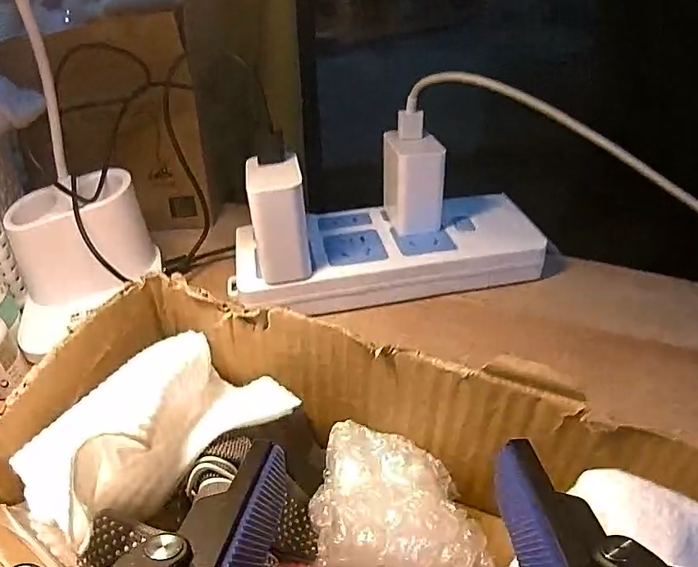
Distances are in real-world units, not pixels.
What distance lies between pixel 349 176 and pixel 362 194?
23mm

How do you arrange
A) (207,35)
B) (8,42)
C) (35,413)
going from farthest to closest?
(207,35) → (8,42) → (35,413)

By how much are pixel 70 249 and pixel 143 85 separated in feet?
0.410

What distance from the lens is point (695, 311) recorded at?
220 mm

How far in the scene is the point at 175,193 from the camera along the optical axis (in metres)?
0.347

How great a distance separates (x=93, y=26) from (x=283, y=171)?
169 millimetres

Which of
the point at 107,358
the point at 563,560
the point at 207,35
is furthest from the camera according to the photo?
the point at 207,35

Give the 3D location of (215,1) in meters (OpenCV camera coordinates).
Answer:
(-0.099, -0.204, 0.317)

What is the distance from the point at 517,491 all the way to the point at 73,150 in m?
0.340

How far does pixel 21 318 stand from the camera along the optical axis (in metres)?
0.248

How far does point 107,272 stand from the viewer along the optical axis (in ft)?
0.868

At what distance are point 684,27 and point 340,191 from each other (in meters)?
0.520

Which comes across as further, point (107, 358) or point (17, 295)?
point (17, 295)

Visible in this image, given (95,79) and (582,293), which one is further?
(95,79)

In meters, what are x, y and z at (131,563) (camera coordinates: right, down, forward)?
(-0.036, 0.044, 0.067)

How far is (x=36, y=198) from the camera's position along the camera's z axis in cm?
26.5

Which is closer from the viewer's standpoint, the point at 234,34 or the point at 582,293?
the point at 582,293

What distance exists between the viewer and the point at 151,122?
1.061ft

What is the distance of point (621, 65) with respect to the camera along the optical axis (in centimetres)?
54.5

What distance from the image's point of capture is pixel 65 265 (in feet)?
0.842

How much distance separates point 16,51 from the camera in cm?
25.6

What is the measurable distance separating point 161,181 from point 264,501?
29.7cm

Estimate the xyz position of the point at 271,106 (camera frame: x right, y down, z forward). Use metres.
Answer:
(-0.070, -0.157, 0.427)
